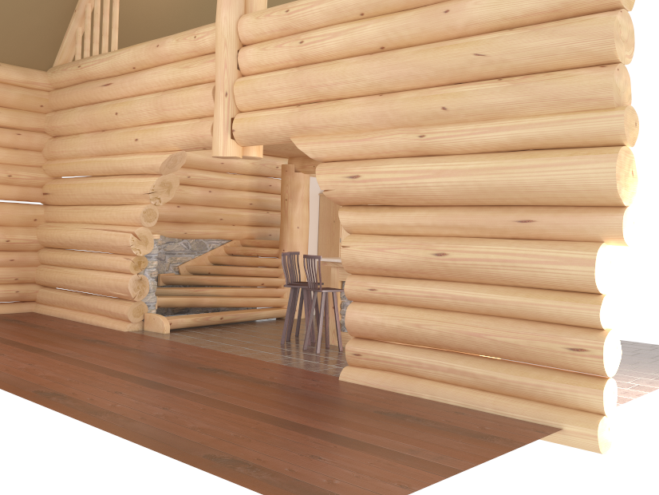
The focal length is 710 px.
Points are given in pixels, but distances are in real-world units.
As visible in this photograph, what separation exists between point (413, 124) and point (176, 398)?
366cm

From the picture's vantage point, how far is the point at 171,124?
34.0ft

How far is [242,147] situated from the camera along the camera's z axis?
31.4ft

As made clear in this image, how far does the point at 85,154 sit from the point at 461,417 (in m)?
8.33

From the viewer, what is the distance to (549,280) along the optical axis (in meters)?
6.32

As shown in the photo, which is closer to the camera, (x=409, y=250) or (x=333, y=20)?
(x=409, y=250)

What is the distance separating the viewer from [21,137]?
1261cm

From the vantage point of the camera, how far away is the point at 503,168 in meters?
6.58

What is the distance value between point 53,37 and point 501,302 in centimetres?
983

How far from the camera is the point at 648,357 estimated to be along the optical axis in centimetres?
1019

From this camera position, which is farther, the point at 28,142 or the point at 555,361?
the point at 28,142

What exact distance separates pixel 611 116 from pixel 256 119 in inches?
179

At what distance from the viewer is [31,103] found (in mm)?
12742

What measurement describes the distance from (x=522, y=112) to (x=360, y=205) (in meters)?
2.25

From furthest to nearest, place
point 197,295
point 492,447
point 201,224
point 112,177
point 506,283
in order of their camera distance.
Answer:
point 201,224 > point 197,295 > point 112,177 > point 506,283 > point 492,447

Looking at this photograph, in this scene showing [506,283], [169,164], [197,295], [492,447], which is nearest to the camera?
[492,447]

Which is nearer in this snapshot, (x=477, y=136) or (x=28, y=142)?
(x=477, y=136)

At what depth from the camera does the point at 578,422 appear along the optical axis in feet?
19.9

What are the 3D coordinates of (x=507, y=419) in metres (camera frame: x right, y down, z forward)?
(1.60, 1.55, 6.39)

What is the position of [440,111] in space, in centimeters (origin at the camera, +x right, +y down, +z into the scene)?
(113, -138, 712)

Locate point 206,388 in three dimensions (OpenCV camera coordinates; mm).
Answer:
(-1255, 1434, 7254)

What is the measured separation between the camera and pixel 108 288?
37.2ft

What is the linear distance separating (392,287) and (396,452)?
2.46 meters
